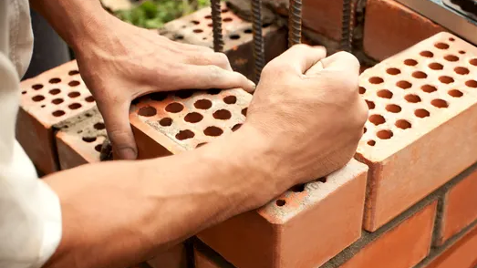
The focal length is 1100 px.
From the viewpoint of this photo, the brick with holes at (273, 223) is 89.1 centimeters away.
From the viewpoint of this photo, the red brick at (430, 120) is 99.6 centimeters away.
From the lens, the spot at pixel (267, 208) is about 90.1 centimeters away.
